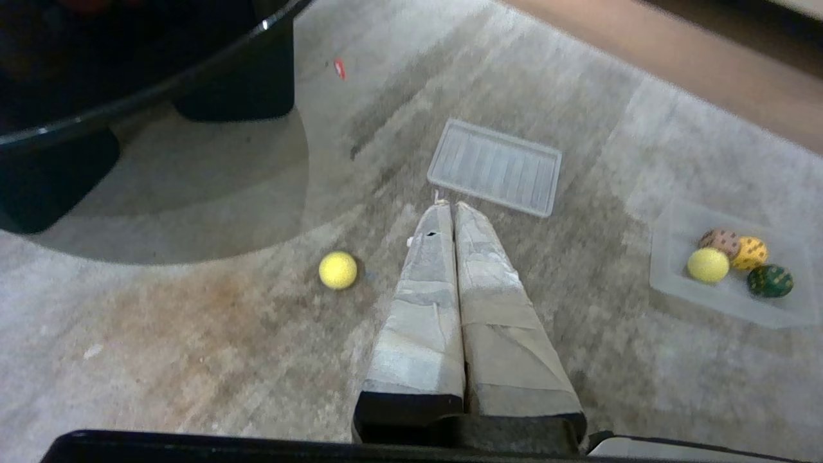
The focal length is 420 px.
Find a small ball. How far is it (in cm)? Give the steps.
Position in the image: (707, 265)
Opposite edges: (700, 280), (716, 249)
Size in pixels = √((716 − 700)² + (280 − 249)²) = 35 px
Physical size ≈ 6.5 cm
Depth = focal length × physical size ÷ size in pixels = 420 × 6.5 ÷ 35 = 78.0 cm
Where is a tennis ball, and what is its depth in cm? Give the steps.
Position in the image: (338, 265)
Opposite edges: (319, 270), (357, 270)
Size in pixels = 357 − 319 = 38 px
Physical size ≈ 6.5 cm
Depth = focal length × physical size ÷ size in pixels = 420 × 6.5 ÷ 38 = 71.8 cm
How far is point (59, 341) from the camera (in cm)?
68.4
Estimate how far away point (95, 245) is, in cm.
76.5
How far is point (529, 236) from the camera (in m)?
0.850
